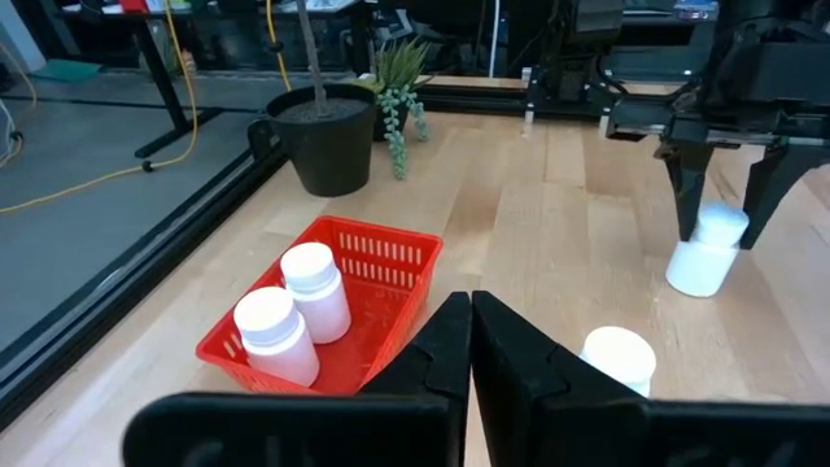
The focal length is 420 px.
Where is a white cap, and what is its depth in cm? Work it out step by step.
Position in the image: (266, 315)
Endpoints: (239, 330), (293, 302)
Apparent span = sqrt((293 - 239)^2 + (330 - 302)^2) = 61 px
Physical span ≈ 3.4 cm
Depth = focal length * physical span / apparent span = 420 * 3.4 / 61 = 23.4 cm
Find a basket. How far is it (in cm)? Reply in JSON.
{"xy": [384, 257], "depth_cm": 34.9}
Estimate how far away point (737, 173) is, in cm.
49.1
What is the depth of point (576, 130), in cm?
59.9
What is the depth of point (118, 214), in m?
1.983
